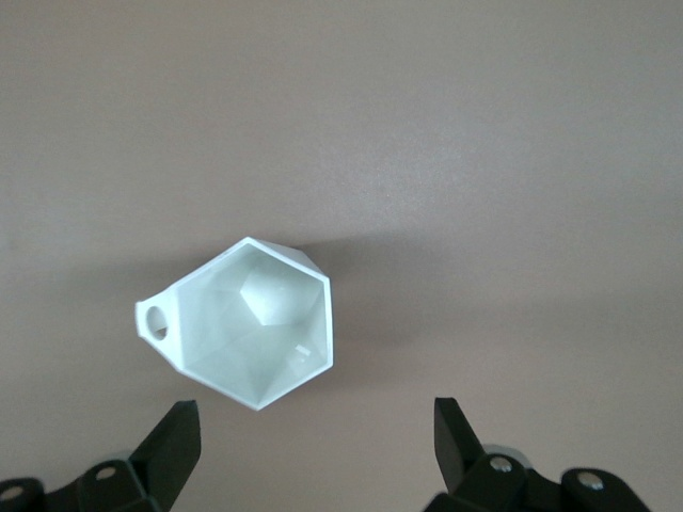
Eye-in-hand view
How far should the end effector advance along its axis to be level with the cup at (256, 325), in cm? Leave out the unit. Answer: 13.1
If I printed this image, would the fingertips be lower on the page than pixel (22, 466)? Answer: no
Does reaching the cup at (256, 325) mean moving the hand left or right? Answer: left
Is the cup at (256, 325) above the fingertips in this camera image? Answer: yes
